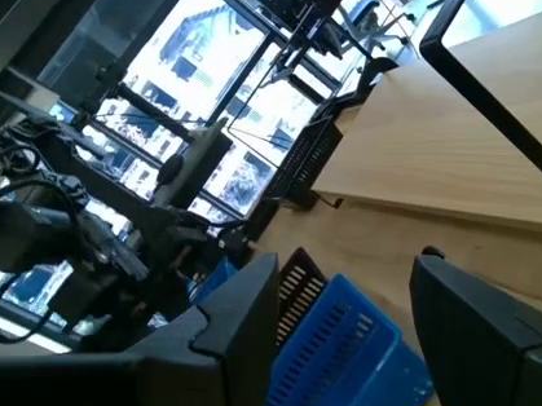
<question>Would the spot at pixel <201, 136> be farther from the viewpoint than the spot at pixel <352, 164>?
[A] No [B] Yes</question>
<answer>B</answer>
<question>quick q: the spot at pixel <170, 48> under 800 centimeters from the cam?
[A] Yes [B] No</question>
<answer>A</answer>
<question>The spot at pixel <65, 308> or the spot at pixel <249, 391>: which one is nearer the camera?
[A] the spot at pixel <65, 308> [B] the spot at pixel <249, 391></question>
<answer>B</answer>
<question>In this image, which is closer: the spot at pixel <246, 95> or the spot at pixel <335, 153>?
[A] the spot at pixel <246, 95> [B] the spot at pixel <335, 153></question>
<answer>B</answer>
